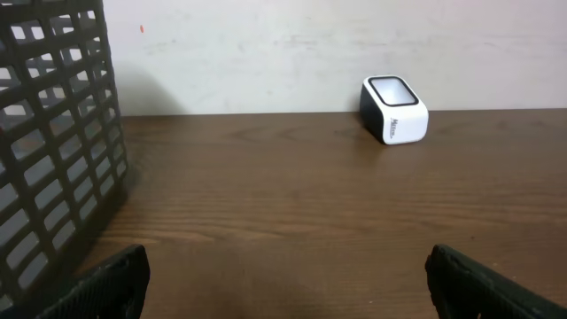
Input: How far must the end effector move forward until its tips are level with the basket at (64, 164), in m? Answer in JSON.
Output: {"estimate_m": 0.144}
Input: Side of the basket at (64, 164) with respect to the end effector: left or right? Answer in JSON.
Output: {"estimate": "left"}
